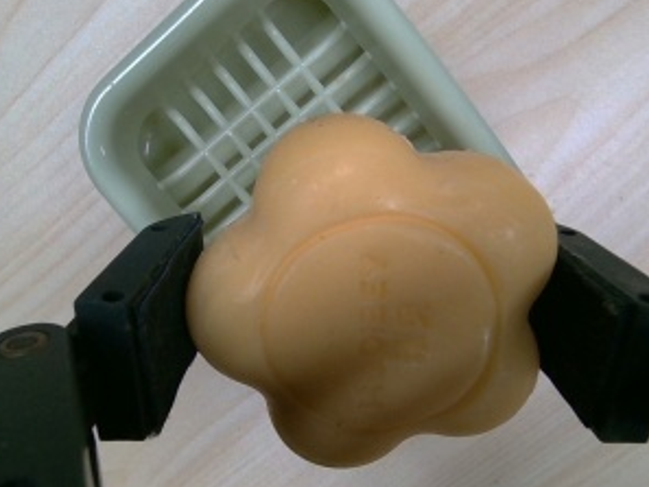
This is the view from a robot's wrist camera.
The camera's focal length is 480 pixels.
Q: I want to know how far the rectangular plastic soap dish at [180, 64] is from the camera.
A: The camera sees the rectangular plastic soap dish at [180, 64] at a depth of 12.1 cm.
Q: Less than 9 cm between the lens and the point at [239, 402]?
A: no
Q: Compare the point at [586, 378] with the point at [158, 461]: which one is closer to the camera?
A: Of the point at [586, 378] and the point at [158, 461], the camera is closer to the point at [586, 378].
